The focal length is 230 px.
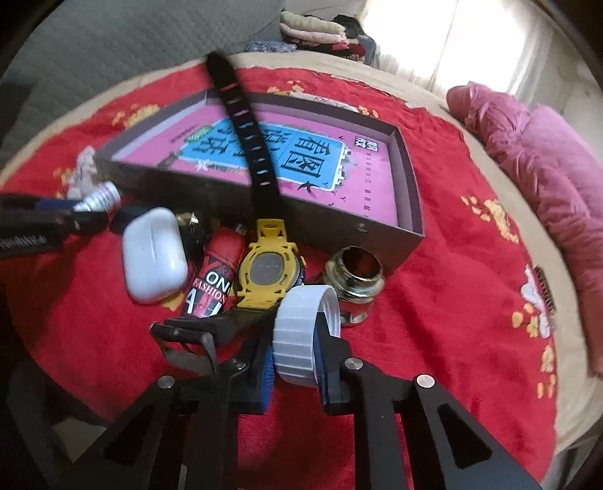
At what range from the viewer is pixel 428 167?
0.286 meters

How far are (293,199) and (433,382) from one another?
11.7 centimetres

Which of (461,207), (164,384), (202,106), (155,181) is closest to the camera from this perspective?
(164,384)

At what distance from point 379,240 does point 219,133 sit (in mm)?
219

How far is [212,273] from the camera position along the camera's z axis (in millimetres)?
132

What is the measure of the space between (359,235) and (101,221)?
0.199m

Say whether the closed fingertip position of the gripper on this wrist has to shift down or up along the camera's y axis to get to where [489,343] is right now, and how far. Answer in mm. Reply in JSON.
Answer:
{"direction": "down", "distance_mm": 30}

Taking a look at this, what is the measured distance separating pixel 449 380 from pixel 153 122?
0.387 meters

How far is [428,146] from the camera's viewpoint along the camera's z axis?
337 millimetres

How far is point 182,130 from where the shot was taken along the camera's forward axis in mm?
237

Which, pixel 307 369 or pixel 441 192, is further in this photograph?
pixel 441 192

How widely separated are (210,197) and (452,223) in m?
0.239

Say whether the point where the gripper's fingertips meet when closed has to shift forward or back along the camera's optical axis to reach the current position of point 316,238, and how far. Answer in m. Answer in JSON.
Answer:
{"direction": "forward", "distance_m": 0.029}

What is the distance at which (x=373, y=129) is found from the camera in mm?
279

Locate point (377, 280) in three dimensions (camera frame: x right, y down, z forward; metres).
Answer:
(0.044, 0.012, 0.122)

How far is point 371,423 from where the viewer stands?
49 mm

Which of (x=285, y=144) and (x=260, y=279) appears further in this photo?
(x=285, y=144)

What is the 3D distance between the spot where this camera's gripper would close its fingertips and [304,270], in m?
0.033

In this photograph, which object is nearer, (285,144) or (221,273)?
(221,273)

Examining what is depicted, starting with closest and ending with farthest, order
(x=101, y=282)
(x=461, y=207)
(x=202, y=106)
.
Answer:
(x=101, y=282) → (x=461, y=207) → (x=202, y=106)

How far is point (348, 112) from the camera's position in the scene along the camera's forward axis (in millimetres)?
274

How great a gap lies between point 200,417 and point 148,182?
173mm

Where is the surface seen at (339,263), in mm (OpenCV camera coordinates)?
(23, 3, 124)

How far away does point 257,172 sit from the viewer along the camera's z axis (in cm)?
11.8

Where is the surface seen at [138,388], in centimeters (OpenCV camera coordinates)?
(-8.3, 6.8, 8.7)

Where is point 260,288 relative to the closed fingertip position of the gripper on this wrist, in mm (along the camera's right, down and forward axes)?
(-22, -19, 2)

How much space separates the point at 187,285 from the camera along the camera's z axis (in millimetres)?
132
